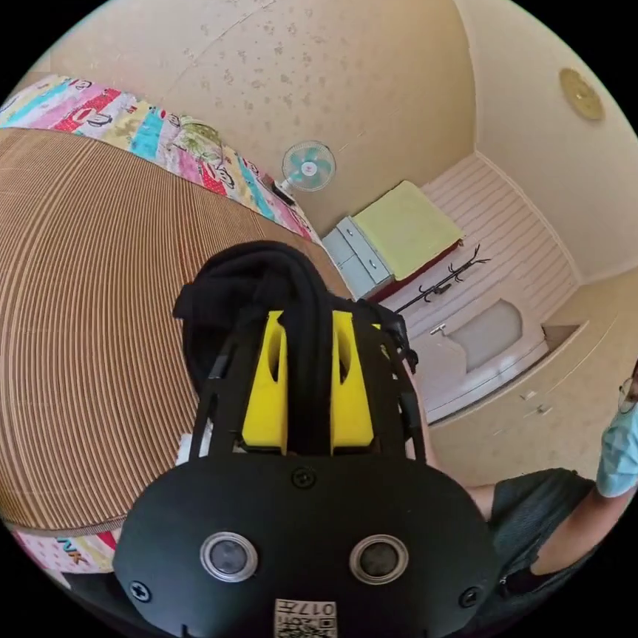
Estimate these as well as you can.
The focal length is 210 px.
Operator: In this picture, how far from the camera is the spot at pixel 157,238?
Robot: 37.3 cm
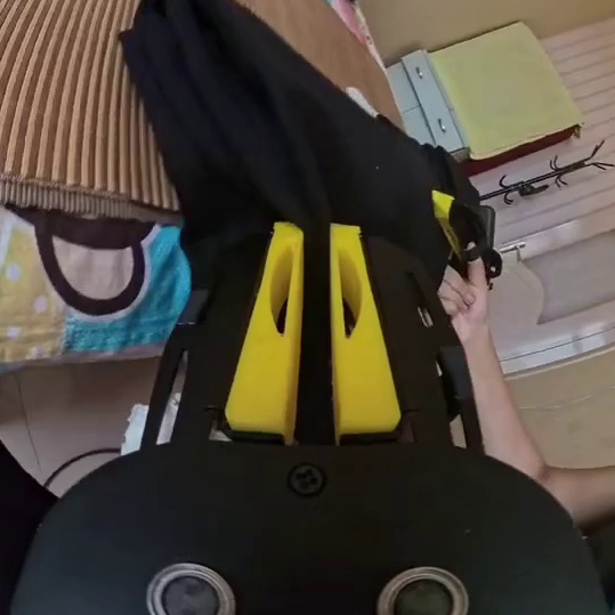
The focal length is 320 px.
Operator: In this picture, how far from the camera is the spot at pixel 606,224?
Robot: 181.3 cm
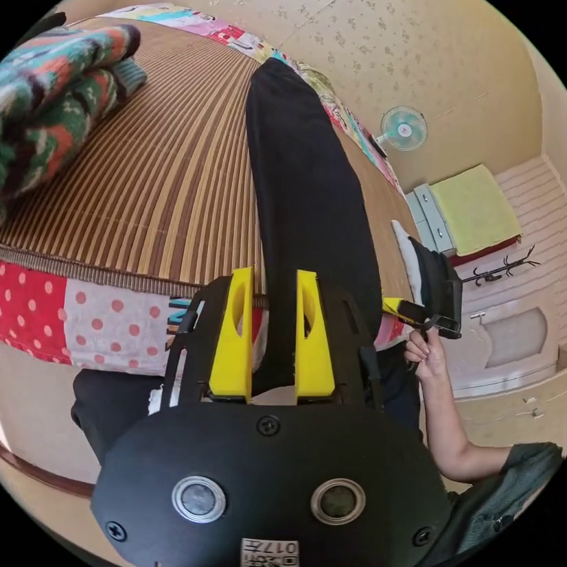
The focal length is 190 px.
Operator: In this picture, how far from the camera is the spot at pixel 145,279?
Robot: 13.3 cm
